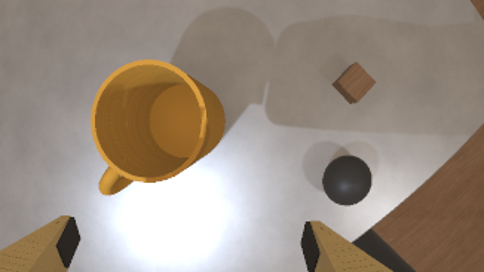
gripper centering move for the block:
Right 127 mm, then up 14 mm.
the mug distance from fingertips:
181 mm.
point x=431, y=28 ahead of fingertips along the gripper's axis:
184 mm.
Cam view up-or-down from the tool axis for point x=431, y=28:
Up.
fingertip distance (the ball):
160 mm.
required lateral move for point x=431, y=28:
Right.
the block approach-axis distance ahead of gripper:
148 mm.
